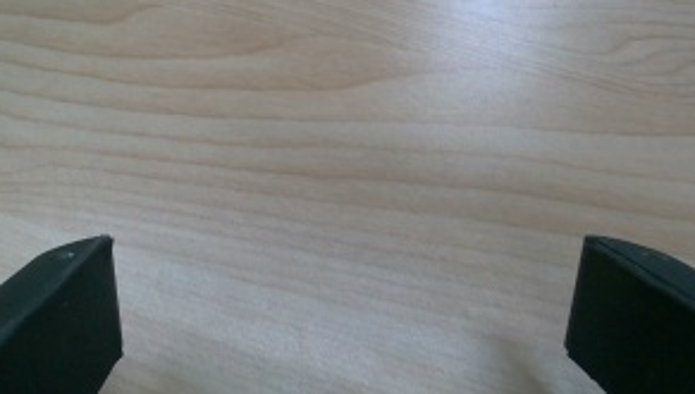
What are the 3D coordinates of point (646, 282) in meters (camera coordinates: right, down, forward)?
(0.042, 0.012, 0.077)

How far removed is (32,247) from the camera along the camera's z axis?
0.388 feet

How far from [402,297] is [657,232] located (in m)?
0.064

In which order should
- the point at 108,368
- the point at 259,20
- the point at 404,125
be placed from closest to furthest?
1. the point at 108,368
2. the point at 404,125
3. the point at 259,20

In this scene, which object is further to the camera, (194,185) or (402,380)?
(194,185)

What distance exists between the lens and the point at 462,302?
0.384ft

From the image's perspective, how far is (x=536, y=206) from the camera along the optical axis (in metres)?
0.133

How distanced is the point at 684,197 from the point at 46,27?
19.0cm

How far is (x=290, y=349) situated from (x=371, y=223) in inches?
1.45

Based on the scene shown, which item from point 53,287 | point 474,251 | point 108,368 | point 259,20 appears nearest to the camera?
point 53,287

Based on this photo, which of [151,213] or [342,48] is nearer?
[151,213]

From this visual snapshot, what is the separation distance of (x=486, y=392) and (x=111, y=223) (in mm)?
94

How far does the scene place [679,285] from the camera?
0.074 m

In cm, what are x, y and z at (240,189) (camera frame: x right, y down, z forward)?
(-2.8, -0.2, 13.1)

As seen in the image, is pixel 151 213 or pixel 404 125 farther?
pixel 404 125

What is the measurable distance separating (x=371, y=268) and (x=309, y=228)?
1.8cm

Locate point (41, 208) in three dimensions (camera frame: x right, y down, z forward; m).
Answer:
(-0.077, 0.003, 0.124)

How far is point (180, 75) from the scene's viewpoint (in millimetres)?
152

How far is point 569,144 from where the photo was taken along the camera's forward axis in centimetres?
14.4

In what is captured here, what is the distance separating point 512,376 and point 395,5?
0.120m

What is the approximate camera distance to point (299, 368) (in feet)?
0.350

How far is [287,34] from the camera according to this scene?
164mm

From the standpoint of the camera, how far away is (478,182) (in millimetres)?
136
